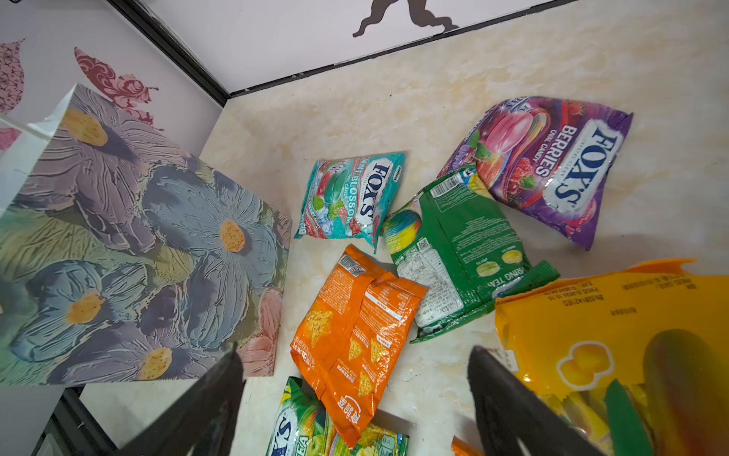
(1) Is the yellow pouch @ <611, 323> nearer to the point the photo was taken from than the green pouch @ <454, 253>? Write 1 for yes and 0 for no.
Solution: 1
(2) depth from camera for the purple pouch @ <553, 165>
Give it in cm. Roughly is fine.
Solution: About 25 cm.
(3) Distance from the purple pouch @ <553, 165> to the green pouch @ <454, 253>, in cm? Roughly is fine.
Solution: About 12 cm.
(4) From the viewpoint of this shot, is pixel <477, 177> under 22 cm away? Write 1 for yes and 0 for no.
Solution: 0
